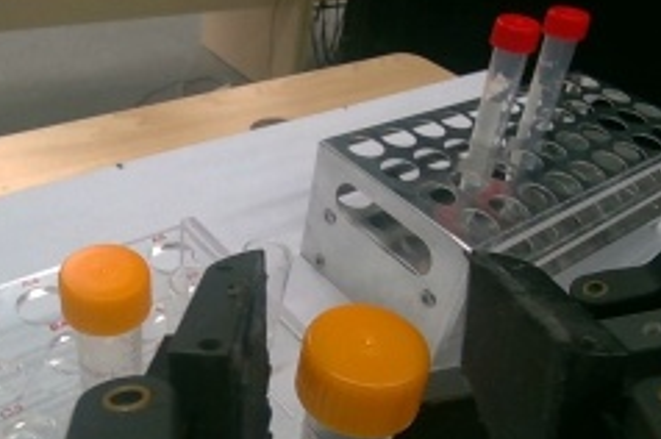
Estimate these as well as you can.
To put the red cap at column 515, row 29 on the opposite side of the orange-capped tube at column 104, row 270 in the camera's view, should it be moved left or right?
left

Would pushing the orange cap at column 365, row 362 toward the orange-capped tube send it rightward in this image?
no

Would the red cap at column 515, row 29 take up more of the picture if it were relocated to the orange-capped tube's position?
yes

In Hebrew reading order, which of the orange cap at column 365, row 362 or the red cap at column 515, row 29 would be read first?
the red cap

